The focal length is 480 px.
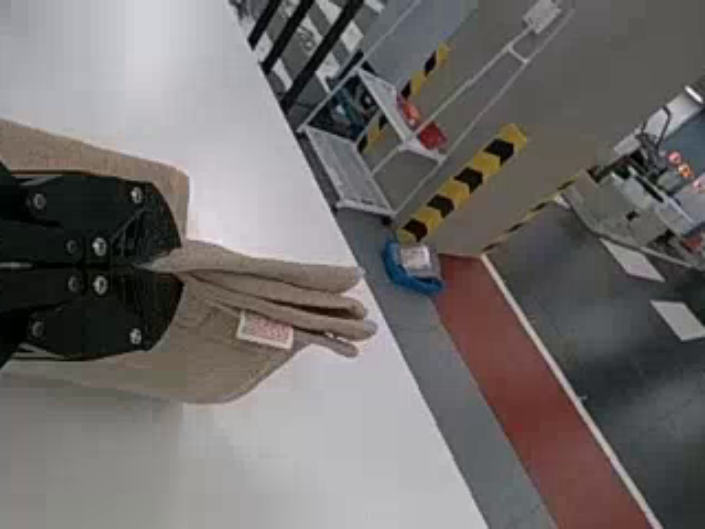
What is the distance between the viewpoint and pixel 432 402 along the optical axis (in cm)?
193.2

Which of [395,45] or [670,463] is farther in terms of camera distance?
[670,463]

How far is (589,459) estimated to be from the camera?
97.09 inches

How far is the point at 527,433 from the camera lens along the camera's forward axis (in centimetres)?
224.7

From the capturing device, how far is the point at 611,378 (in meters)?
3.404

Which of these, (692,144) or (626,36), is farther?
(692,144)

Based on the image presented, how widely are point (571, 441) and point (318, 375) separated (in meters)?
2.450

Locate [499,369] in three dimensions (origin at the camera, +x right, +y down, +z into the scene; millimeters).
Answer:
(748, 536, 2460)

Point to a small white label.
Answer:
(265,329)

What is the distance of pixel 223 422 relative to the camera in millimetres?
356

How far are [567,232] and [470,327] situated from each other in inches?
133.13

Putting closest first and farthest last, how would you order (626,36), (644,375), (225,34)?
(225,34), (626,36), (644,375)

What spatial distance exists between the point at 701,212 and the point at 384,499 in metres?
12.370

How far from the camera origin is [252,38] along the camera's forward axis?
90.39 inches

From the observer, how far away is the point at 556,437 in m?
2.388

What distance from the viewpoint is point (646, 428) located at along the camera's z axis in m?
3.218

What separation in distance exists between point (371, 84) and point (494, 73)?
22.32 inches

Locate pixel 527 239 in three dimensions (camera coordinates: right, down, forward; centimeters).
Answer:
(153.4, -22.2, 422.1)
